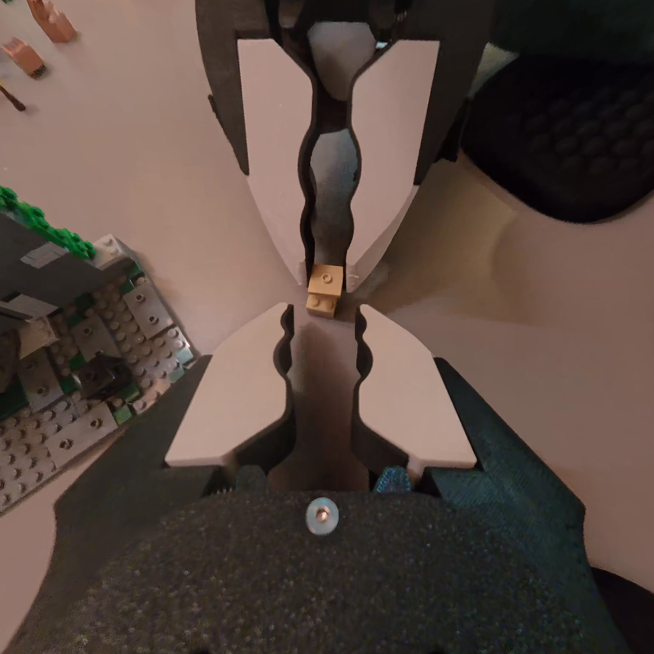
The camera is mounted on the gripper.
Does the spot at pixel x=238, y=63 appear deeper in the image than the spot at pixel x=55, y=368? Reply YES or NO.
Answer: NO
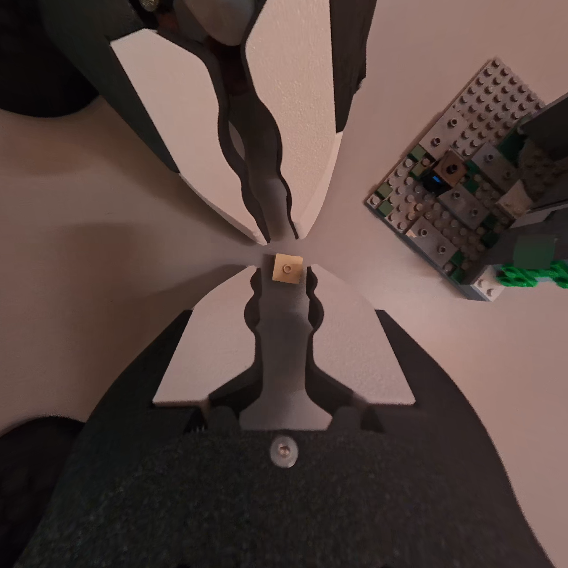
Does the spot at pixel x=554, y=106 appear deeper in the image than the spot at pixel x=352, y=359? Reply YES or NO.
Answer: YES
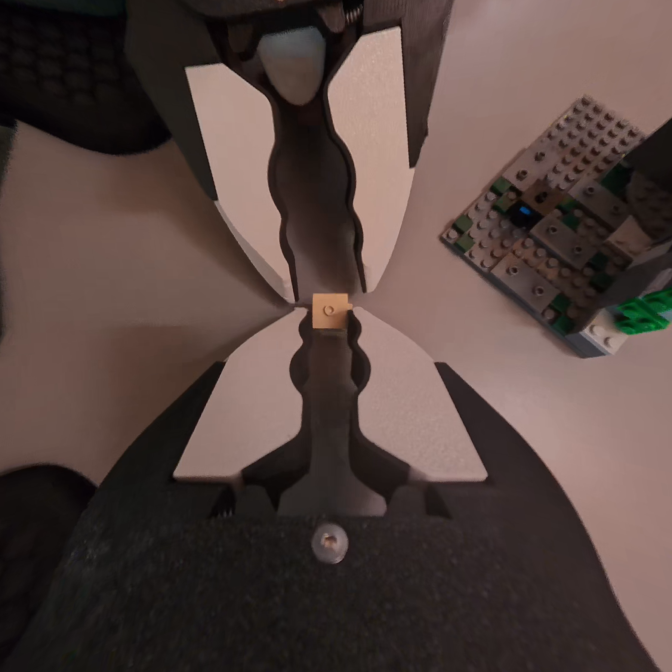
Does the spot at pixel x=223, y=26 appear deeper in the image than the spot at pixel x=589, y=107? Reply YES or NO.
Answer: NO
